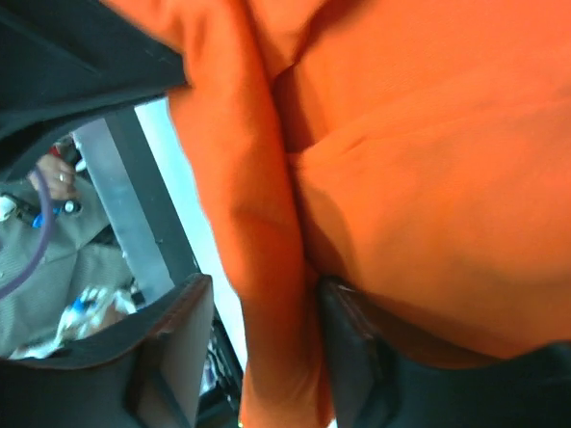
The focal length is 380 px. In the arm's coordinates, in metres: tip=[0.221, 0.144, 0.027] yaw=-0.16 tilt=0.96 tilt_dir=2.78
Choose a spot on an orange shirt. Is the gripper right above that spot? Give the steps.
Orange shirt: pixel (382, 145)
Spot straight below the gripper: (296, 258)
Error right in the image ≈ 0.029 m
Error up in the image ≈ 0.064 m
Image right, in the arm's axes = (cos(yaw), sin(yaw)) = (cos(-0.16), sin(-0.16)) = (0.987, -0.159)
Image up, in the arm's axes = (-sin(yaw), cos(yaw)) = (0.159, 0.987)
Move = error right · image right + error up · image up = 0.029 · (0.987, -0.159) + 0.064 · (0.159, 0.987) = (0.039, 0.059) m
Target = tip + move = (0.221, 0.144) + (0.039, 0.059) = (0.260, 0.203) m
Length of the move = √(0.039² + 0.059²) = 0.071 m
Lined up (within 0.02 m)? 0.071 ≥ 0.02, so no
